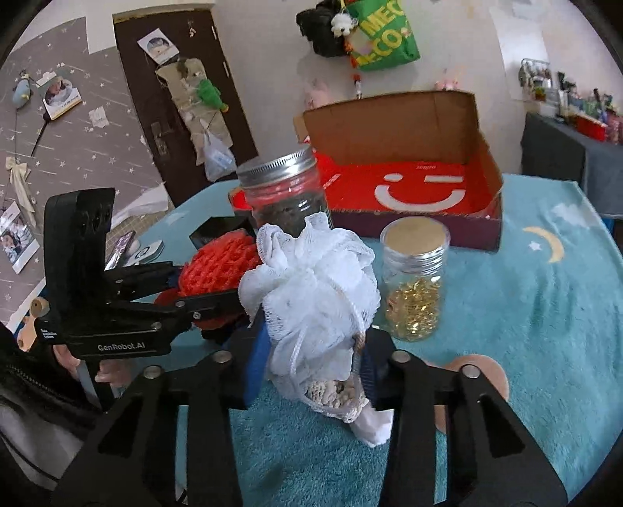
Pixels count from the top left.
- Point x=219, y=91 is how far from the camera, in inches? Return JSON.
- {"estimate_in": 51.2}
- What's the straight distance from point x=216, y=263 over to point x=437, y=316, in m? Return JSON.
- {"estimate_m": 0.159}
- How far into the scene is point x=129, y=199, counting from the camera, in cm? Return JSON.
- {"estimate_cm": 99.7}
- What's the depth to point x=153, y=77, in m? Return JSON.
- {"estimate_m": 0.945}
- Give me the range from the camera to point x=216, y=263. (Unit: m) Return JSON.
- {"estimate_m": 0.162}
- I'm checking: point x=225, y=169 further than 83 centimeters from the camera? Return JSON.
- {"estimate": true}
